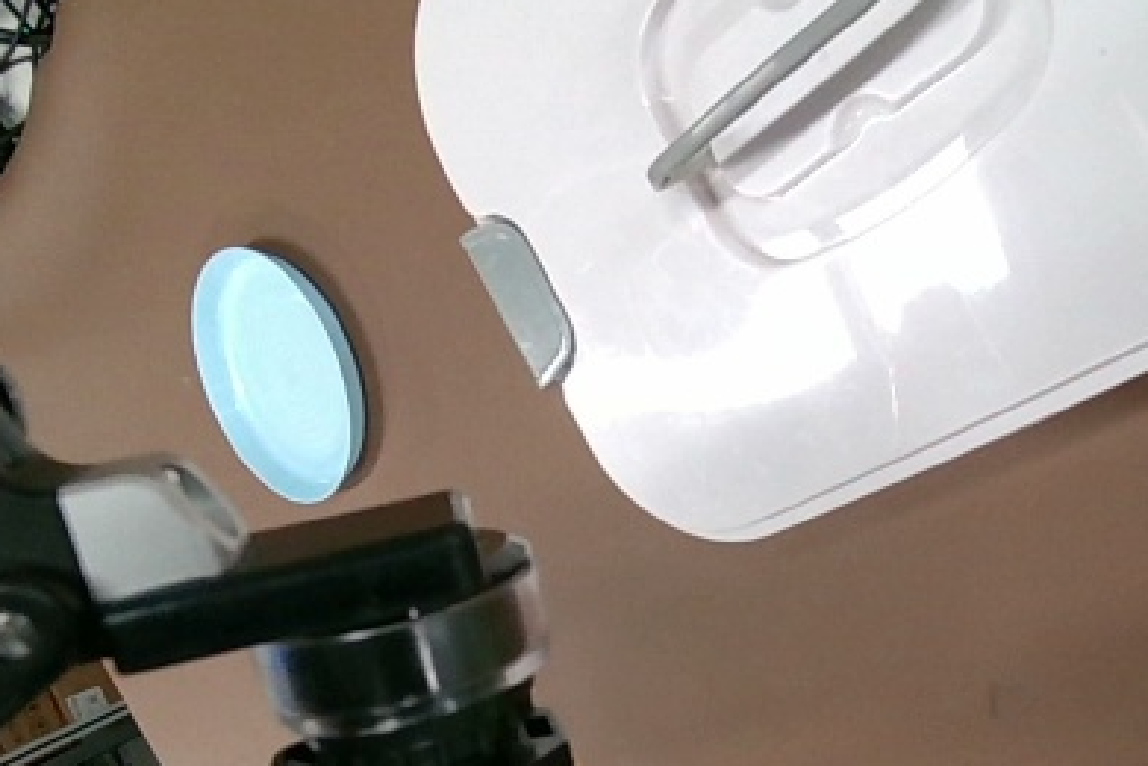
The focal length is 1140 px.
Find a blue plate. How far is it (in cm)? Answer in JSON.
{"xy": [275, 360], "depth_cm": 80.4}
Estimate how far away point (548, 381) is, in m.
0.419
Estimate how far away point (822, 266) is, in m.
0.343
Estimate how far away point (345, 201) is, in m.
0.704
